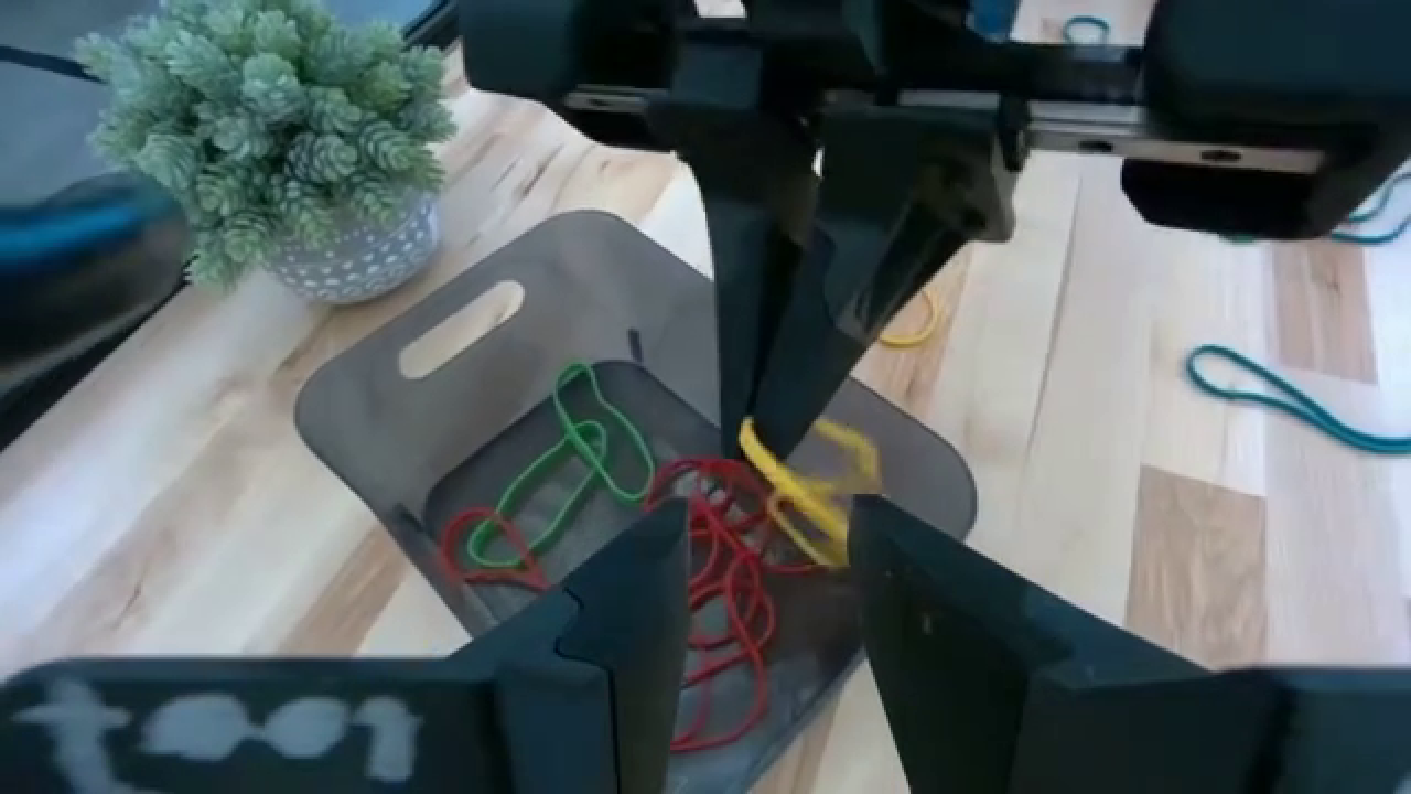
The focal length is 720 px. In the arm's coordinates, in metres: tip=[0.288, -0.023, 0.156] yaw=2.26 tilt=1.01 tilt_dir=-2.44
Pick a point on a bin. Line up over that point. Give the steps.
Bin: pixel (532, 312)
Spot straight below the gripper: (754, 760)
Offset right in the image: about -0.089 m
Offset up in the image: about 0.167 m
Image right, in the arm's axes = (cos(yaw), sin(yaw)) = (cos(2.26), sin(2.26)) = (-0.636, 0.772)
Image up, in the arm's axes = (-sin(yaw), cos(yaw)) = (-0.772, -0.636)
Move = offset right * image right + offset up * image up = -0.089 * (-0.636, 0.772) + 0.167 * (-0.772, -0.636) = (-0.072, -0.175) m
Goal = tip + move = (0.288, -0.023) + (-0.072, -0.175) = (0.216, -0.198) m
Distance to move = sqrt((-0.072)^2 + (-0.175)^2) = 0.189 m
Lined up already (within 0.02 m)? 0.189 >= 0.02, so no
